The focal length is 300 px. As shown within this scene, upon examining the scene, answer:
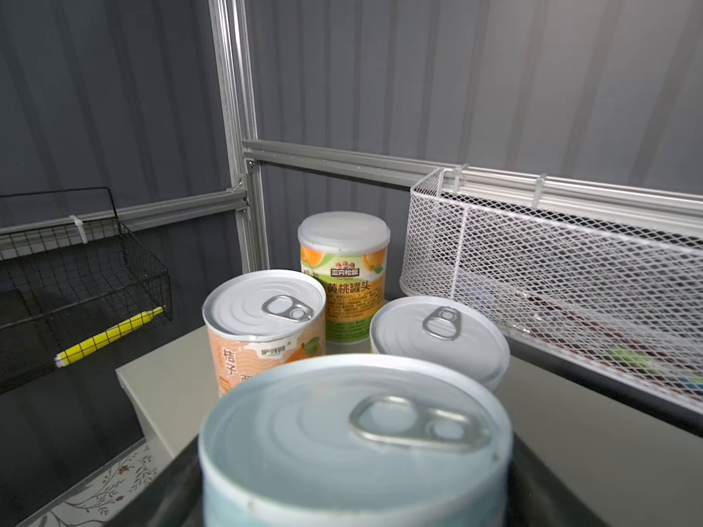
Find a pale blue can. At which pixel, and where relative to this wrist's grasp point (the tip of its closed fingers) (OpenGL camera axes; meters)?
(354,438), offset (-0.001, 0.006, 0.019)

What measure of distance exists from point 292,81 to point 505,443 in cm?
54.8

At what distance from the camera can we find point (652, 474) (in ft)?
0.524

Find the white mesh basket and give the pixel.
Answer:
(593, 273)

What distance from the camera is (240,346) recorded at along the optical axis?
16.2 centimetres

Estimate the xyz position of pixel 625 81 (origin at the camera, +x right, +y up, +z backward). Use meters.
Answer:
(0.248, 0.154, -0.256)

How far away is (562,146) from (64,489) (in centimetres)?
87.6

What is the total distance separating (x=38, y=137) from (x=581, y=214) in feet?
2.123

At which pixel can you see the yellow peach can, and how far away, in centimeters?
(350, 282), 22.5 centimeters

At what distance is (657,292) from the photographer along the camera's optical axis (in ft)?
0.665

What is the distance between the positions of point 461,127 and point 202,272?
0.539 metres

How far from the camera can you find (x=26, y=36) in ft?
1.171

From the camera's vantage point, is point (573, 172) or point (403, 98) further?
point (403, 98)

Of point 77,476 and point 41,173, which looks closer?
point 41,173

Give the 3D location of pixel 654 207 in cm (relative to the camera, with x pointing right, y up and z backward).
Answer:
(27.2, 4.7, -25.6)

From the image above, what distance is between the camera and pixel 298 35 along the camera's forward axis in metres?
0.457

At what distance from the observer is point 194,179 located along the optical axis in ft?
1.813

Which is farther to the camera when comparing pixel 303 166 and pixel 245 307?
pixel 303 166

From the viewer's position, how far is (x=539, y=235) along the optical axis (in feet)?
0.735

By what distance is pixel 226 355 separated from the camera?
0.169 m
